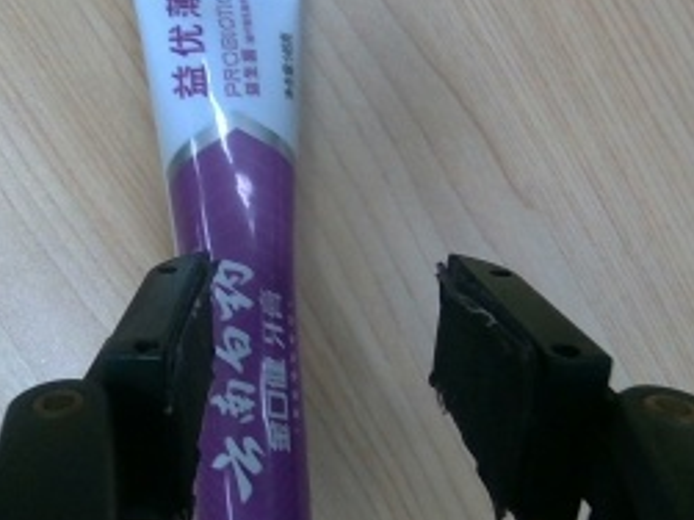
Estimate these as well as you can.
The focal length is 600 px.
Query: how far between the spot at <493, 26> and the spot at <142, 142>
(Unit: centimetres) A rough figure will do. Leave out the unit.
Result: 10
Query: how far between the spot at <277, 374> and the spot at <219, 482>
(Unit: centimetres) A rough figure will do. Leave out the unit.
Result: 3
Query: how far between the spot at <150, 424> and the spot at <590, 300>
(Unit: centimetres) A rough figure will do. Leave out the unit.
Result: 15
